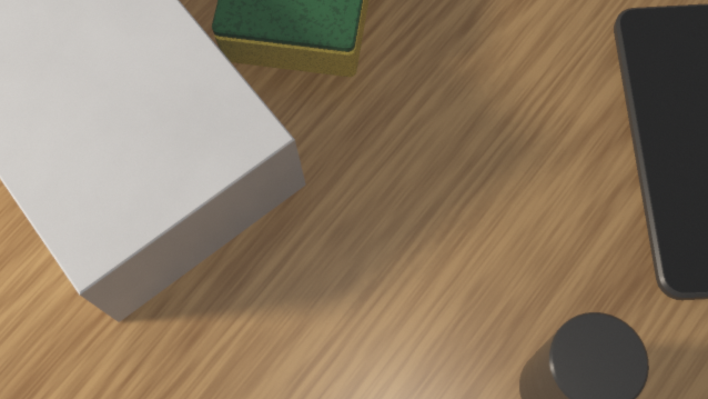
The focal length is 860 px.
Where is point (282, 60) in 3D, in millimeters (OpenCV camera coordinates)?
(-37, -72, 448)

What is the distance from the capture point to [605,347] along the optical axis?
1.067 ft

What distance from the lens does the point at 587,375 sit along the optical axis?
322 mm

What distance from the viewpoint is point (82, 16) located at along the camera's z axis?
406mm

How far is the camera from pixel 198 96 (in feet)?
1.279

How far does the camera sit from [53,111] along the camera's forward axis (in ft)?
1.278

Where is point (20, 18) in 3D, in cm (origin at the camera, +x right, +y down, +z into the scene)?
(-15.7, -8.5, 40.7)

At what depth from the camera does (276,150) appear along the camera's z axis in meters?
0.380

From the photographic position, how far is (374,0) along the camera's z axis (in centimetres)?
47.1

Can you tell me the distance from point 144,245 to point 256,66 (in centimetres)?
13.5

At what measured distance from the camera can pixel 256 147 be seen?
0.381 m

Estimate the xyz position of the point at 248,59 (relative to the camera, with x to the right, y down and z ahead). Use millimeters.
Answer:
(-56, -73, 453)

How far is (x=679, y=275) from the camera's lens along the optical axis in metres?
0.406

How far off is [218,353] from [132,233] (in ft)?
0.252

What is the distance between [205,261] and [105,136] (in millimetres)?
80
